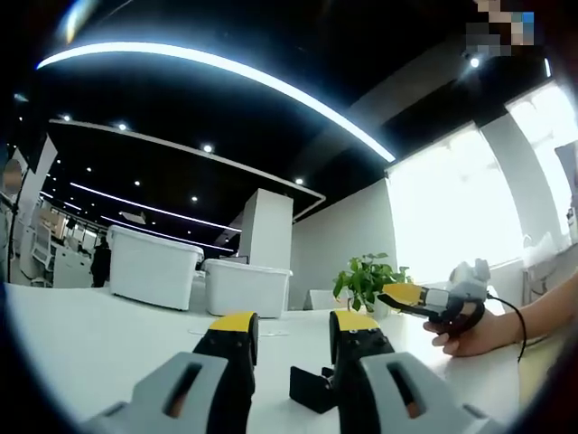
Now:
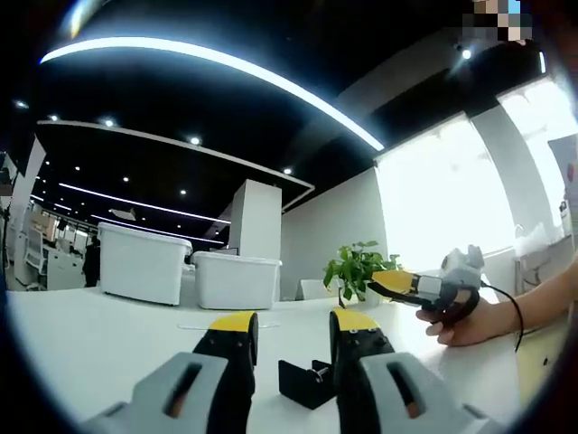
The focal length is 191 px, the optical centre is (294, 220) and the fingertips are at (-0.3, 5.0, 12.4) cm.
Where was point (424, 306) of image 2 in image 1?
[432, 317]
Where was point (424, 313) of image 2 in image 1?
[430, 324]
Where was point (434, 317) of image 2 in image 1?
[441, 329]
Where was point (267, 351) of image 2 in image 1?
[275, 357]
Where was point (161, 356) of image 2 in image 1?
[162, 357]
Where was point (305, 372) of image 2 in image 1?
[316, 377]
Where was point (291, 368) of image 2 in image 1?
[302, 373]
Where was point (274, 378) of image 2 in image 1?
[284, 383]
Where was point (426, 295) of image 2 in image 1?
[434, 307]
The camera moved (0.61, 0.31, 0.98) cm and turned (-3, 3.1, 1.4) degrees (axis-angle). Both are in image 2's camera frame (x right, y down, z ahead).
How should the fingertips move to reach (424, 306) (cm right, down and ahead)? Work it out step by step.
Match in image 1: (432, 317)
Lens distortion: too large to triangulate
Estimated depth ≈ 21.3 cm
Right of the camera ≈ 19.3 cm
Down from the camera ≈ 12.6 cm
From the fingertips = (right, down, depth) - fingertips = (19.3, 12.6, 21.3) - (-0.3, 5.0, 12.4) = (19.6, 7.6, 8.9) cm
Would closing now pinch that exact spot? no
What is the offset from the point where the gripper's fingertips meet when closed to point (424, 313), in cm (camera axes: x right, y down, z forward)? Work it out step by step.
Match in image 1: (430, 324)
Lens distortion: too large to triangulate
Estimated depth ≈ 21.6 cm
Right of the camera ≈ 19.7 cm
Down from the camera ≈ 14.1 cm
From the fingertips = (right, down, depth) - fingertips = (19.7, 14.1, 21.6) - (-0.3, 5.0, 12.4) = (20.0, 9.1, 9.2) cm
Would closing now pinch that exact spot? no
